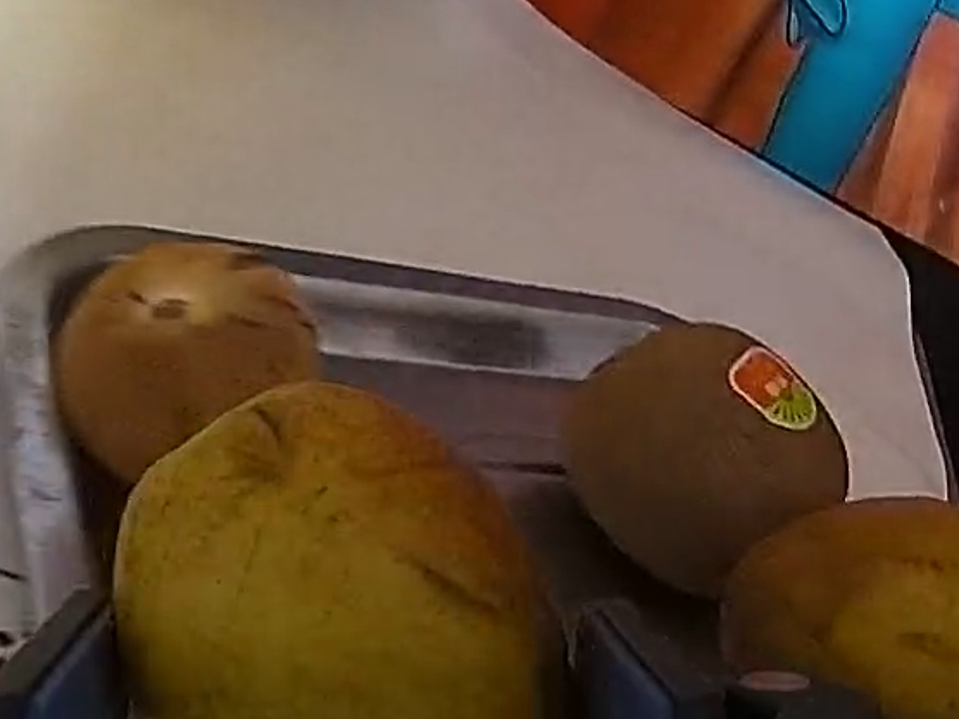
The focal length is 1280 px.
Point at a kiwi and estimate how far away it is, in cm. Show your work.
Pixel: (701, 456)
Endpoints: (598, 527), (800, 373)
Span in the image = √((800 − 598)² + (527 − 373)²) = 254 px
True span ≈ 5.5 cm
Depth = focal length × true span / span in the image = 1280 × 5.5 / 254 = 27.7 cm
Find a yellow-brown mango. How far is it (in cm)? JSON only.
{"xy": [354, 657], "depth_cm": 12.5}
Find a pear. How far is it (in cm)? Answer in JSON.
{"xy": [890, 612], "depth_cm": 19.7}
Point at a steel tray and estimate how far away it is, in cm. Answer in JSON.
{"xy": [461, 309], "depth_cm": 31.5}
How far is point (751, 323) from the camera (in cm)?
41.0
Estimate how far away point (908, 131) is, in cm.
79.8
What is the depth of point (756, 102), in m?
0.808
